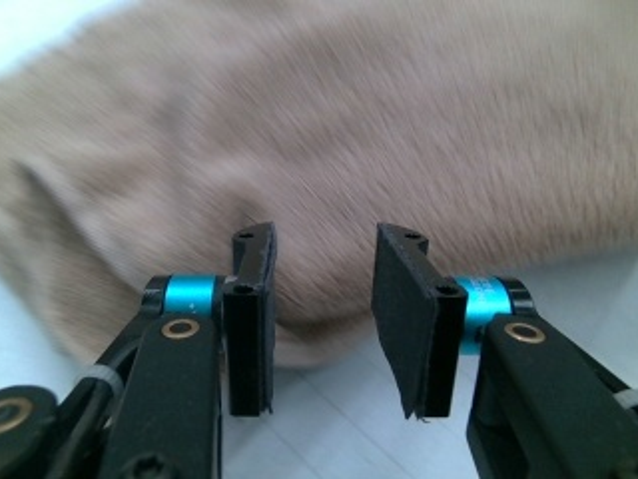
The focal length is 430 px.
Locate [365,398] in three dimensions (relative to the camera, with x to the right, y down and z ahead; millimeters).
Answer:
(16, 54, 149)

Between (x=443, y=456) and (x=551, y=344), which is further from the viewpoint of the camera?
(x=443, y=456)

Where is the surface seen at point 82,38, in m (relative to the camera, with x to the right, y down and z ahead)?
(-0.141, -0.120, 0.246)

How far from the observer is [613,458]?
0.051 m

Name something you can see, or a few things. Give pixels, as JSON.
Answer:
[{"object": "towel", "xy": [379, 140]}]

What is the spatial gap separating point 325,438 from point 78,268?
11.3cm

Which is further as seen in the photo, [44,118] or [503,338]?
[44,118]

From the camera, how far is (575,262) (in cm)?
18.6

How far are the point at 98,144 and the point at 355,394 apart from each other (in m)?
0.158

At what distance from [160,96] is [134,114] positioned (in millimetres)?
17

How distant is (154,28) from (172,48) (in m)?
0.025

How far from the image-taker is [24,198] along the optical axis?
0.597ft

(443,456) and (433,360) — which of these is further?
(443,456)

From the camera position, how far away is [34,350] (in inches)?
5.79

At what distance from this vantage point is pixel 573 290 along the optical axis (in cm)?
17.9

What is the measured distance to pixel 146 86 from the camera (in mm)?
226

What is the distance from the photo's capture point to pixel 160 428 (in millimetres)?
51

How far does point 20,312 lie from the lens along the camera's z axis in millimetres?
154
